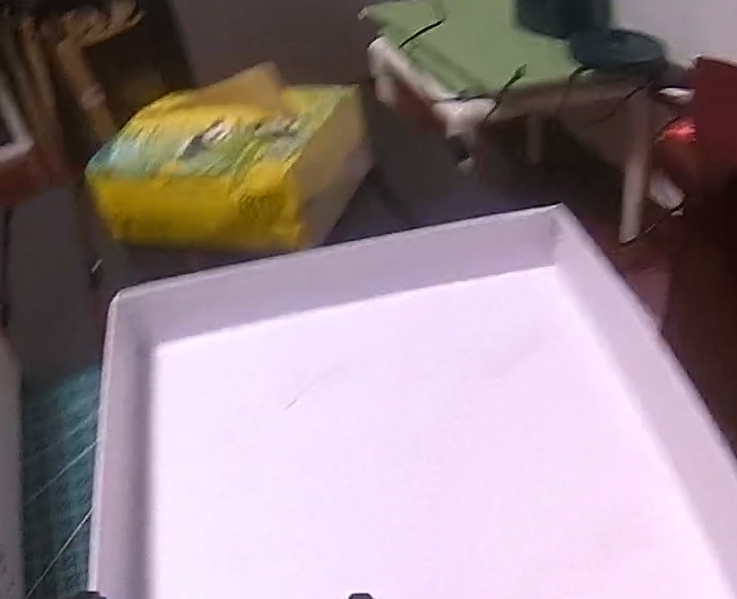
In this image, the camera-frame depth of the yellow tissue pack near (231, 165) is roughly 38 cm.
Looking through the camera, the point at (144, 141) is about 41 cm away.
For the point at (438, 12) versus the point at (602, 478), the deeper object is the point at (438, 12).
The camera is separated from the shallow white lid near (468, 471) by 28 cm.
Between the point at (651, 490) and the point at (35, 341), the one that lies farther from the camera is the point at (35, 341).
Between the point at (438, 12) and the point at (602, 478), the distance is 107 cm.
